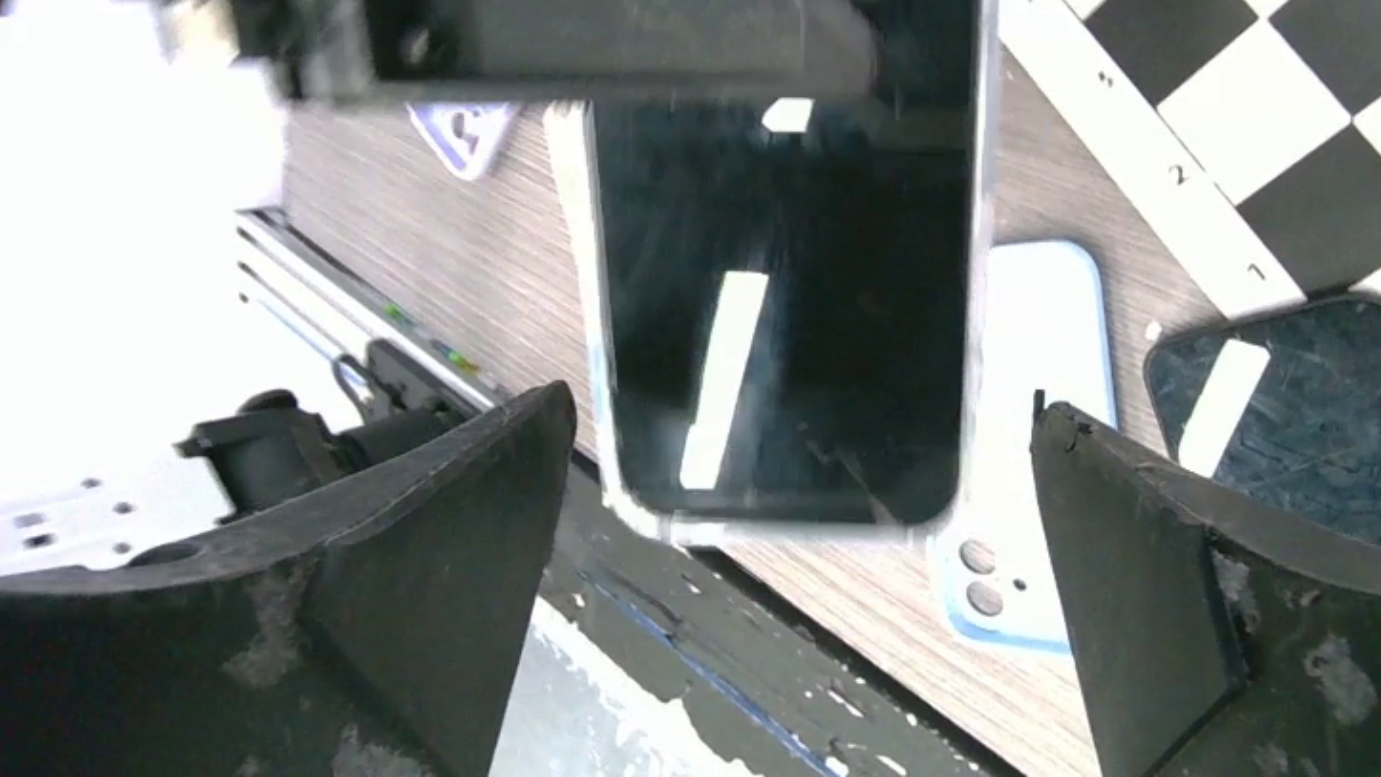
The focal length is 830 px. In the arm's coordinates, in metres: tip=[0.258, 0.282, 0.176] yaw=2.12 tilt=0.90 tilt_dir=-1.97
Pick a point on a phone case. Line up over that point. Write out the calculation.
Phone case: at (1047, 352)
Where the gripper would land: (837, 398)
Offset right in the image ≈ -0.011 m (measured in the arm's xy plane; from this camera angle, the point appears right of the landing spot)
Offset up in the image ≈ -0.019 m (measured in the arm's xy plane; from this camera angle, the point appears above the landing spot)
Image right, in the arm's axes = (cos(yaw), sin(yaw)) = (cos(2.12), sin(2.12)) = (-0.522, 0.853)
Image up, in the arm's axes = (-sin(yaw), cos(yaw)) = (-0.853, -0.522)
Move = offset right × image right + offset up × image up = -0.011 × (-0.522, 0.853) + (-0.019) × (-0.853, -0.522) = (0.022, 0.001) m
New position = tip + move = (0.258, 0.282) + (0.022, 0.001) = (0.280, 0.283) m
Length of the move = √(0.022² + 0.001²) = 0.022 m
Lined up before the move (within 0.02 m)? 0.022 ≥ 0.02, so no
